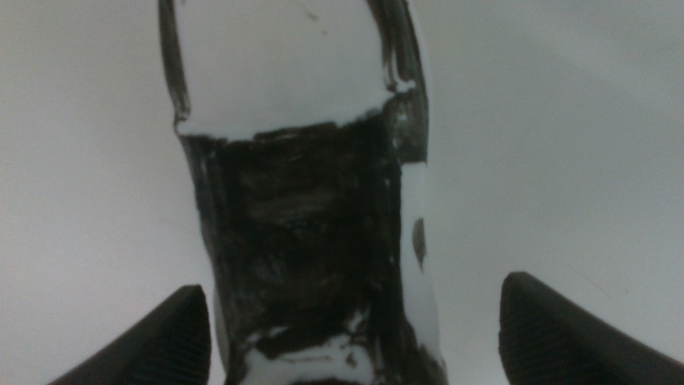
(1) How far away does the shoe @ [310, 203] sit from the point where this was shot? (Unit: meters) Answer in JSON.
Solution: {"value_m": 0.082}
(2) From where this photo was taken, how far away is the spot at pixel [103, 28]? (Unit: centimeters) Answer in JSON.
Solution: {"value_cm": 11.8}
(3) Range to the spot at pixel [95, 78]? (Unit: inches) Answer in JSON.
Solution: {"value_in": 4.8}
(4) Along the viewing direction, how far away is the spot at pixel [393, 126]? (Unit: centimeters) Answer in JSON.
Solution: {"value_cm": 8.8}
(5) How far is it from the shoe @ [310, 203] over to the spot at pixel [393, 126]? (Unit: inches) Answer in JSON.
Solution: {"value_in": 0.8}
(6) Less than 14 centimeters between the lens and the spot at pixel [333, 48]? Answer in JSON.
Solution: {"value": true}
